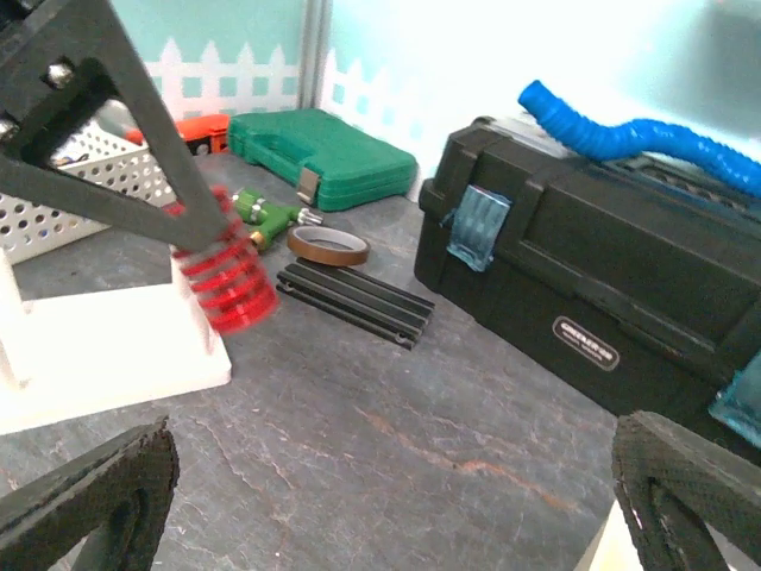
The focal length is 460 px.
how far to the large red coil spring at <228, 280> from the fingertips
In centimetres, please. Leave out the unit.
Answer:
9.3
